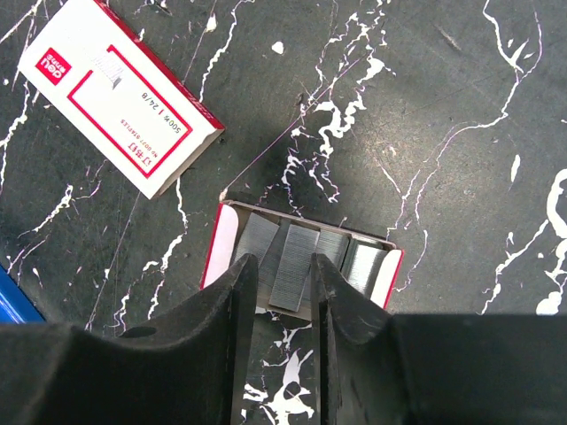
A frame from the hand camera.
Measure point (445, 145) to point (267, 401), straight line. Give it in millimetres. No need to be exact. Number only.
Answer:
135
Seen from the camera, which is farther off, point (445, 145) or point (267, 401)?
Answer:
point (267, 401)
Please report the distance between the lens and point (431, 34). Give it in millimetres. No need to be exact. Number only.
Answer:
139
Check if point (133, 220) is closer to camera than point (188, 376). (yes/no)
Answer:
No.
Can you tell how far point (535, 32) is from the camera (millimetres)? No need to be exact. Number only.
Answer:
135
